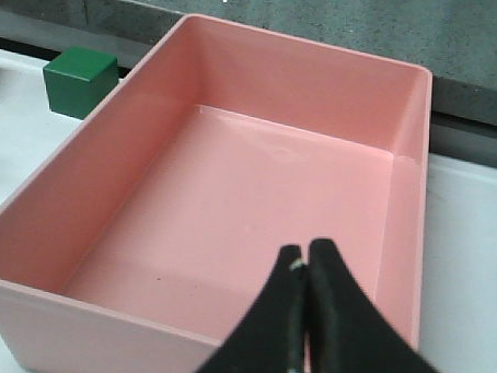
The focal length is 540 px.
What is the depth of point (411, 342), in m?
0.282
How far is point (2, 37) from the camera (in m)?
0.587
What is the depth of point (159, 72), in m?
0.459
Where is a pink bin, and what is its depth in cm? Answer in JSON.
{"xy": [245, 142], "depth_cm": 52.3}
